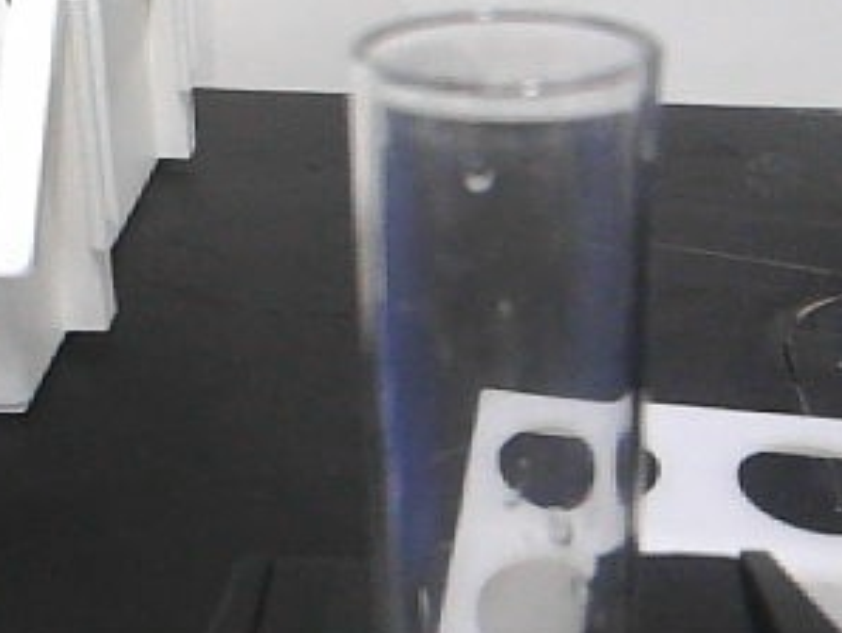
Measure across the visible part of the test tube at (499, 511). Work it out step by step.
True span ≈ 1.8 cm
Edge pixels: (380, 511), (634, 511)
Span in pixels = 634 - 380 = 254 px
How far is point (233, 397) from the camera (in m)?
0.40
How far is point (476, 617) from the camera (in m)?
0.10
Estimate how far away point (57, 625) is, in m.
0.31
